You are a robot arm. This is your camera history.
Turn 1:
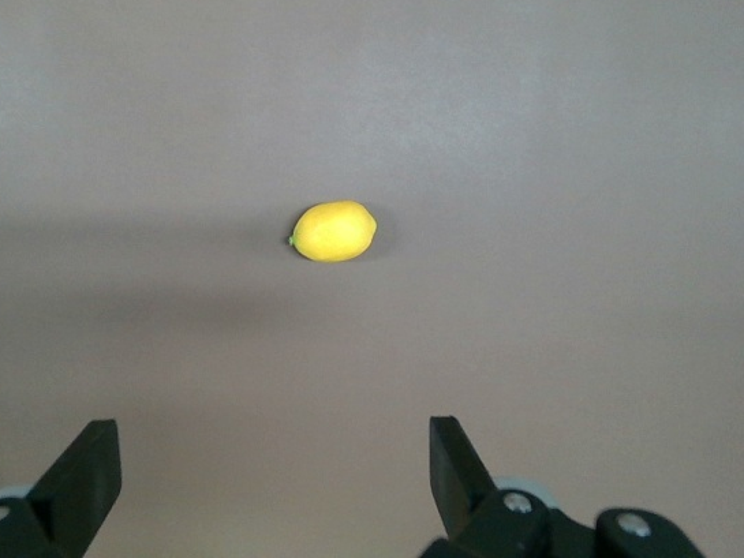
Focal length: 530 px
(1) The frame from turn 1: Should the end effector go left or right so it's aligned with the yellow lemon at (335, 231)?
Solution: The lateral correction needed for the yellow lemon at (335, 231) is to the right.
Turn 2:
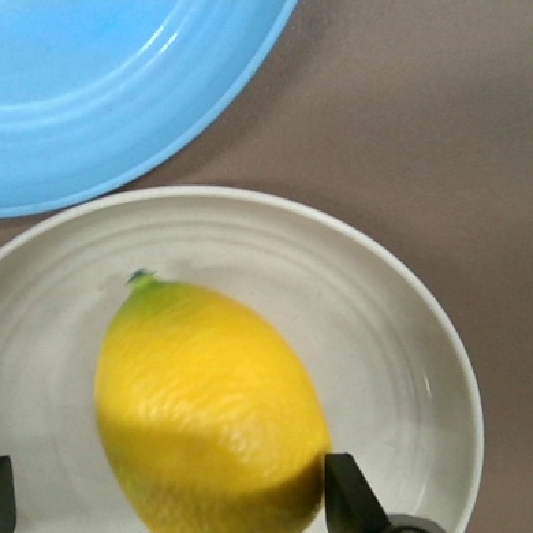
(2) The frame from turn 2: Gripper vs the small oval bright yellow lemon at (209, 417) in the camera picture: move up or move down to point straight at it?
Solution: From the wrist cam's viewpoint, getting the tool on the small oval bright yellow lemon at (209, 417) means going up.
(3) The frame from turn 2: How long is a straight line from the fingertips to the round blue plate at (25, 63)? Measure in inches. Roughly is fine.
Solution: The Euclidean distance from the gripper fingertips to the round blue plate at (25, 63) is 5 inches.
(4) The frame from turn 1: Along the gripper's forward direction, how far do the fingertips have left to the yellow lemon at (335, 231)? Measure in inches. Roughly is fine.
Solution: Moving straight along its axis, the tool tip reaches the level of the yellow lemon at (335, 231) after 15 inches.
